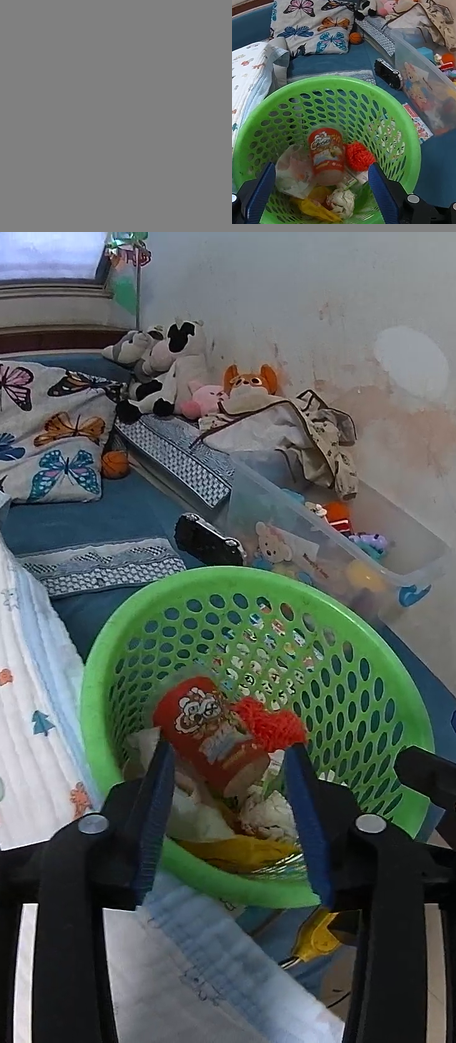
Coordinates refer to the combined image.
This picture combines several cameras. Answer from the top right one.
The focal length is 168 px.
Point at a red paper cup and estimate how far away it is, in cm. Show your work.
Pixel: (327, 157)
Edges: (310, 158), (344, 154)
Size in pixels = √((344 - 310)² + (158 - 154)²) = 34 px
Actual size ≈ 6.8 cm
Distance = focal length · actual size / size in pixels = 168 · 6.8 / 34 = 33.6 cm
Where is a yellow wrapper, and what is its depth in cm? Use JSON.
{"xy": [317, 207], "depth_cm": 26.4}
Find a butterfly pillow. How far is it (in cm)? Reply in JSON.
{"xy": [312, 26], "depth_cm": 99.8}
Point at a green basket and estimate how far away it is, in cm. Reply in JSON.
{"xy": [407, 169], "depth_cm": 18.9}
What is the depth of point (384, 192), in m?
0.09
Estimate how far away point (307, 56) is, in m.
1.02
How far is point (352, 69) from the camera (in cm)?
85.1
